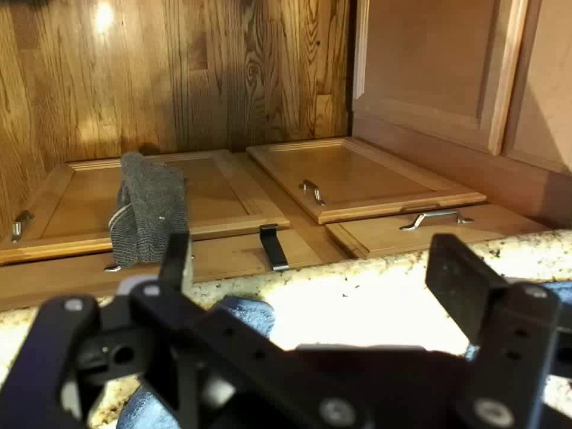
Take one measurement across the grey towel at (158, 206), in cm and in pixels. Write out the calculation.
True size ≈ 11.3 cm
Edge pixels: (116, 211), (185, 203)
Size in the image = √((185 - 116)² + (211 - 203)²) = 69 px
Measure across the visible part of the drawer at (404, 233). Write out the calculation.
True size ≈ 31.6 cm
Edge pixels: (337, 242), (527, 218)
Size in the image = √((527 - 337)² + (242 - 218)²) = 192 px
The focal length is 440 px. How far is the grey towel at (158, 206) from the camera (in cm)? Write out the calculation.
Depth = focal length × true size / size in the image = 440 × 11.3 / 69 = 72.1 cm
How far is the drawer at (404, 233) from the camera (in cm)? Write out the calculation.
Depth = focal length × true size / size in the image = 440 × 31.6 / 192 = 72.4 cm
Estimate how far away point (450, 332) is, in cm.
61.3
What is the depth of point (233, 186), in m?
0.959
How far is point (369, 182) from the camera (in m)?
0.940
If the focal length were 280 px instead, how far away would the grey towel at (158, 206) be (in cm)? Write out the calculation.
Depth = focal length × true size / size in the image = 280 × 11.3 / 69 = 45.9 cm
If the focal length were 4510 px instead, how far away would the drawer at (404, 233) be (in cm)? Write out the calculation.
Depth = focal length × true size / size in the image = 4510 × 31.6 / 192 = 742.3 cm
